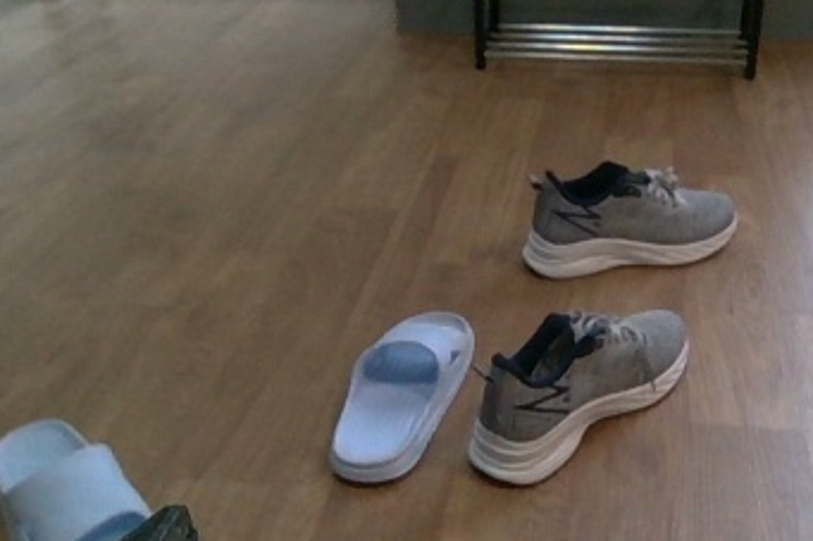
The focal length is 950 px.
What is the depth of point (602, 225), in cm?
115.2
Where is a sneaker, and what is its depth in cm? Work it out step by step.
Pixel: (590, 365)
Opposite edges: (536, 333), (597, 421)
Apparent span = √((597 − 536)² + (421 − 333)²) = 107 px
Actual span ≈ 10.1 cm
Depth = focal length × actual span / apparent span = 950 × 10.1 / 107 = 89.7 cm
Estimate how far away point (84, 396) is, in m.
0.948
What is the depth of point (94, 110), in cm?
163.7
